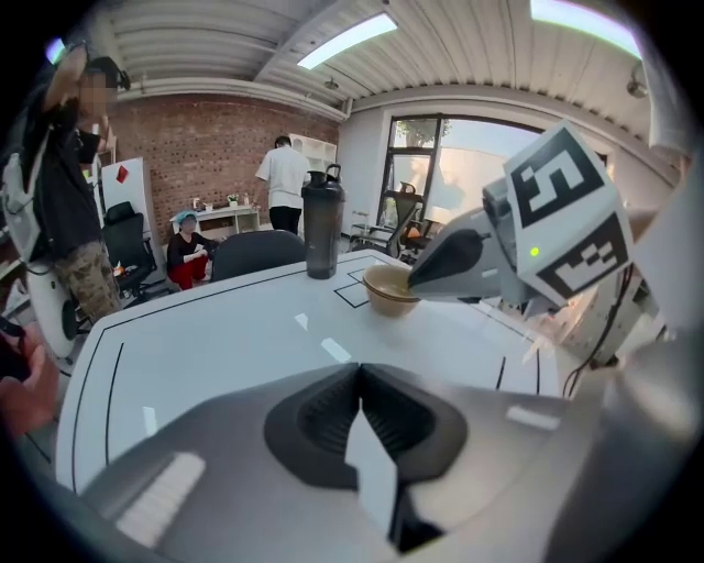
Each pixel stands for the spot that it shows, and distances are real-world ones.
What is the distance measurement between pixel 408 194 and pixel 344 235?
1662mm

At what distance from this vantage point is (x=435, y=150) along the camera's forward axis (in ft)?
7.048

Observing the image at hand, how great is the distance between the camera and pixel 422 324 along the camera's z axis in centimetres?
27.0

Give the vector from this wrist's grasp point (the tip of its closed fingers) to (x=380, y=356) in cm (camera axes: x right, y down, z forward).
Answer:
(2.3, 4.8, 9.7)

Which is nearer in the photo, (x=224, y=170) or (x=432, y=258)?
(x=432, y=258)

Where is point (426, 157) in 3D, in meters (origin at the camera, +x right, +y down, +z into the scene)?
(1.180, -2.079, 2.324)

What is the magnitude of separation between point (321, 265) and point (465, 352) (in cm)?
31.0

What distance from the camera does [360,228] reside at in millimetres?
3000

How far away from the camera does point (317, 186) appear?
0.271 metres

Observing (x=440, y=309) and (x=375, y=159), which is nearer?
(x=440, y=309)

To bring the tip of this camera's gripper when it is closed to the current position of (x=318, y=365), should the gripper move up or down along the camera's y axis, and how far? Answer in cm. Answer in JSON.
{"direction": "down", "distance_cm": 5.1}

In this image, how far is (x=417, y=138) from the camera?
7.419 feet

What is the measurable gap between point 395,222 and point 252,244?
2933 mm

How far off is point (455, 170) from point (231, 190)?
3540mm

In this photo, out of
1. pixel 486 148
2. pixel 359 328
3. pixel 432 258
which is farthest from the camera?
pixel 486 148

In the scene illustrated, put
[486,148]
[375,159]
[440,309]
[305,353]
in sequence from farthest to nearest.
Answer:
[375,159] > [486,148] > [440,309] > [305,353]

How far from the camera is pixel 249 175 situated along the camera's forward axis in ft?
7.099

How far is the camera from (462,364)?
7.87 inches

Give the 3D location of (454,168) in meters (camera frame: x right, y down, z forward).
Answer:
(1.537, -1.746, 2.091)

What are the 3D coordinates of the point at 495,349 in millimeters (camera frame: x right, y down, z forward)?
(239, 120, 225)

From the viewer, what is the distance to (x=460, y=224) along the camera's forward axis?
149 mm

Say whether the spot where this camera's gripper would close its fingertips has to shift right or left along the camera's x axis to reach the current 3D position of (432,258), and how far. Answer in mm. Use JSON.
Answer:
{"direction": "right", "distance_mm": 76}

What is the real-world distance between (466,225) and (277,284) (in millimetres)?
334

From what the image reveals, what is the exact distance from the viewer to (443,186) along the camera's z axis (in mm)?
2304

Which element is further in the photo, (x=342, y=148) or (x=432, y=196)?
(x=342, y=148)

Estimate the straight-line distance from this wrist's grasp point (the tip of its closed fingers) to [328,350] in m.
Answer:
0.115

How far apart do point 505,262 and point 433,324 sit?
0.626 feet
